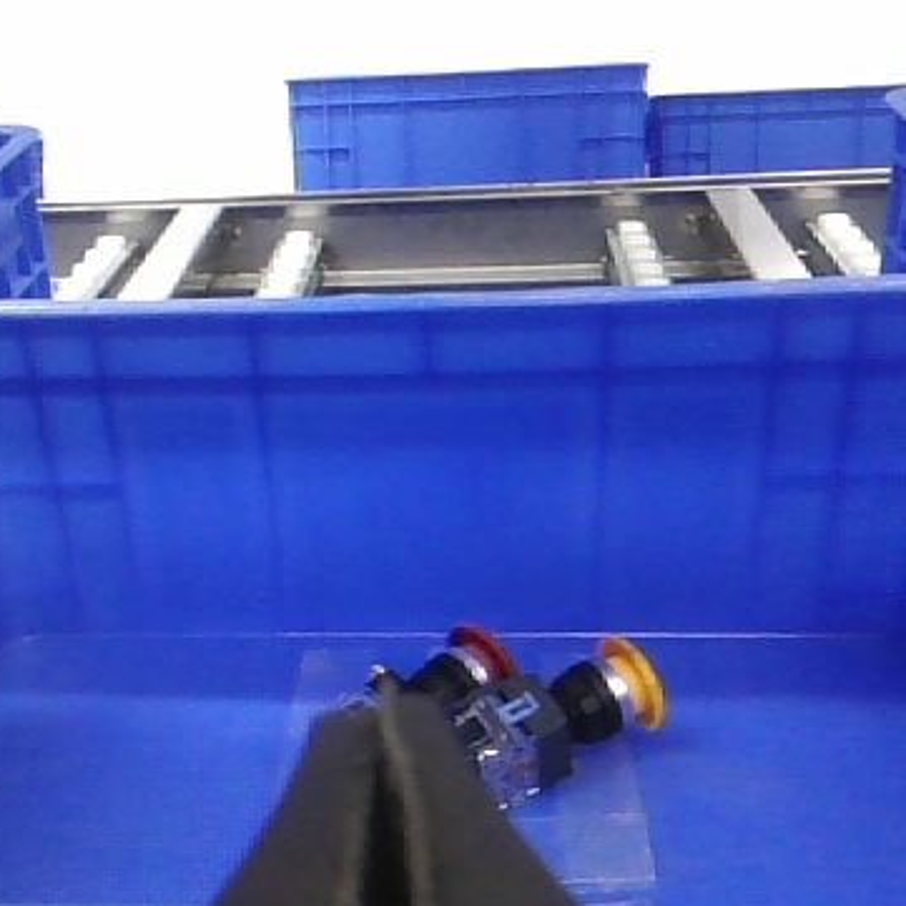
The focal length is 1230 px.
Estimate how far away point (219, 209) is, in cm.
114.5
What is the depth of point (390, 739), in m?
0.104
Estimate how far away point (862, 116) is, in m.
1.769
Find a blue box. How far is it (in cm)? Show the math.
Pixel: (523, 124)
Edges: (294, 135), (642, 120)
Size in the image = sqrt((642 - 294)^2 + (135 - 120)^2) = 348 px
Real size ≈ 41.8 cm
Distance from the camera = focal length * real size / size in the image = 1230 * 41.8 / 348 = 147.7 cm
